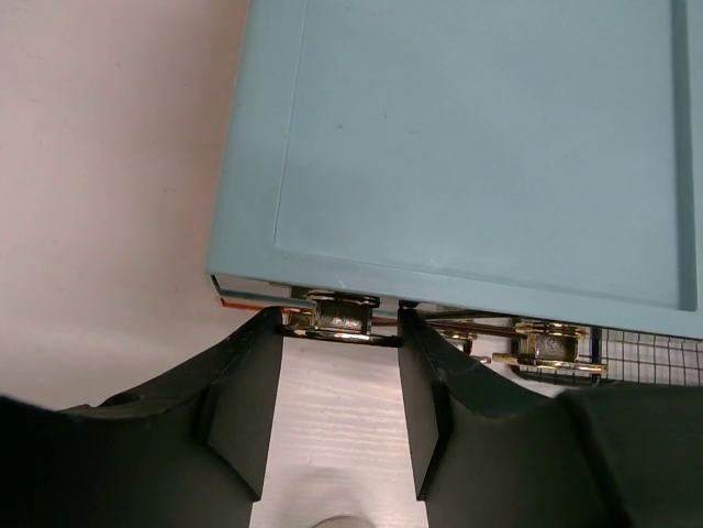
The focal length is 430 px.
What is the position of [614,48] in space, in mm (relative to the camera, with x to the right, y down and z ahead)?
(88, -75, 143)

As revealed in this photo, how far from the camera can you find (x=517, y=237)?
0.122 meters

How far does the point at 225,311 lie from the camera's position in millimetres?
237

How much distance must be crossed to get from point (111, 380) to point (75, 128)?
0.447ft

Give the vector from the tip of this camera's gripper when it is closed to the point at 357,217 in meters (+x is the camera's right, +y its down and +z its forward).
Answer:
(0.007, -0.030, -0.039)

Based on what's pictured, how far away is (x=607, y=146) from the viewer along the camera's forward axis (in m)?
0.137

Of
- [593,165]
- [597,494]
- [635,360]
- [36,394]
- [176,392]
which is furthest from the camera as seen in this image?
[635,360]

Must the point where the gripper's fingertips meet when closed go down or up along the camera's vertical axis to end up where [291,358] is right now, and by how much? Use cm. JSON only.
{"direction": "down", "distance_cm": 3.3}

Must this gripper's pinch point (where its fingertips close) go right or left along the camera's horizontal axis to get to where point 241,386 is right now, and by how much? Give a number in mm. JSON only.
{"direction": "left", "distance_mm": 19}

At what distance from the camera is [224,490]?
83mm

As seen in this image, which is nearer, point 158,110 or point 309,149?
point 309,149

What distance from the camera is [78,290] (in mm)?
220

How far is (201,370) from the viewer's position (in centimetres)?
9.0

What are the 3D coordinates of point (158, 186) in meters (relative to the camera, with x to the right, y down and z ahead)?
(-0.109, -0.046, 0.237)

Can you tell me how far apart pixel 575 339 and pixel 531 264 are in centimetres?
4.9

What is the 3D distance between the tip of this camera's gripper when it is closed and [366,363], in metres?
0.113

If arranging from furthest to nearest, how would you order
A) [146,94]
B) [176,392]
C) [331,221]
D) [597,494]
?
[146,94]
[331,221]
[176,392]
[597,494]

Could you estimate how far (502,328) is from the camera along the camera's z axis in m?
0.169

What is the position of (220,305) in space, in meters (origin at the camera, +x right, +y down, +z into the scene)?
(-0.074, 0.019, 0.236)

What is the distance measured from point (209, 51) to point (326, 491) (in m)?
0.265

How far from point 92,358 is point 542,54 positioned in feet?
0.781

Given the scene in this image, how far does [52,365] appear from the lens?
212 mm

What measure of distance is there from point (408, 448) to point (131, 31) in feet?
0.956

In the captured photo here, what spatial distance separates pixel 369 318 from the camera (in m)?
0.136

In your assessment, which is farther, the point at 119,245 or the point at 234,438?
the point at 119,245

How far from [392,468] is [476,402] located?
0.205m

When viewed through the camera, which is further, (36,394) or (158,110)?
(158,110)
